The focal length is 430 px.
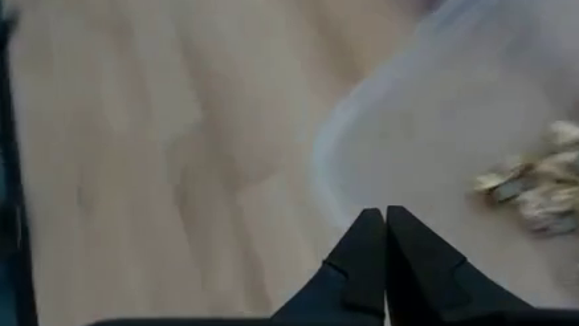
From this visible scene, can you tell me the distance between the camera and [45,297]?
0.391m

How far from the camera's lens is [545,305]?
0.254 metres

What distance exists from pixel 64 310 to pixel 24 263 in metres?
0.066

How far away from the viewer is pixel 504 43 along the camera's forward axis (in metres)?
0.309

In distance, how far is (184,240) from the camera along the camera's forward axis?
358mm

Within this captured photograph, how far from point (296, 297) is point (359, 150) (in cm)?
27.0

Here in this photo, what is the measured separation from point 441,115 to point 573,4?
0.429 feet

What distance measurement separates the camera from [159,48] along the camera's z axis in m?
0.432

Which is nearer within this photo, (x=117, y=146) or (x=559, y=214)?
(x=559, y=214)

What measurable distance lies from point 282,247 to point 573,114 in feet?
0.747

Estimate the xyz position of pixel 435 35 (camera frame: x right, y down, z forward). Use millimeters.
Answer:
(117, -102, 331)

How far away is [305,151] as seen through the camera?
0.343 m

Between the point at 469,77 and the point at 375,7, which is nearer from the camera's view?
the point at 469,77

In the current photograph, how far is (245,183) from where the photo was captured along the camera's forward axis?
354 millimetres

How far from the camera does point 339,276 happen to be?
6.9cm

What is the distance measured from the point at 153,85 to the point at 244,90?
0.324 feet

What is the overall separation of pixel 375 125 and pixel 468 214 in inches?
3.75

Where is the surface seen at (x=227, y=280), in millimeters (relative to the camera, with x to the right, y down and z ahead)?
(-46, 89, 335)

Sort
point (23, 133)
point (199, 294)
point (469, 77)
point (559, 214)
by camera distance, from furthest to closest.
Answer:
point (23, 133) > point (199, 294) > point (469, 77) > point (559, 214)

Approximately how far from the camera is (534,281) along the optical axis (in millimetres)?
258

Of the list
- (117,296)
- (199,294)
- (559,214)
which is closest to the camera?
(559,214)

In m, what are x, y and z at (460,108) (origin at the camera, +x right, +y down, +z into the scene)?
(0.127, -0.041, 0.307)
